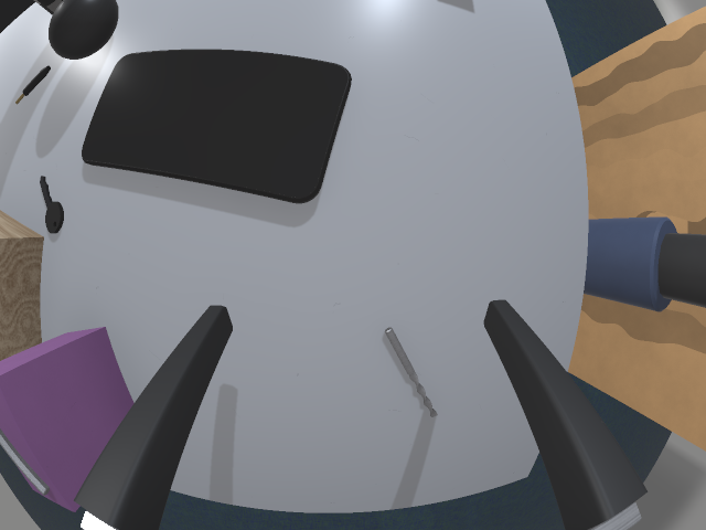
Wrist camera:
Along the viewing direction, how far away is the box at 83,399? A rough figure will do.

0.09 m

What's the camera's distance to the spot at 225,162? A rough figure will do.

0.12 m

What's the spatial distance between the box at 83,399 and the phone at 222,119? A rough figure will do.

0.17 m

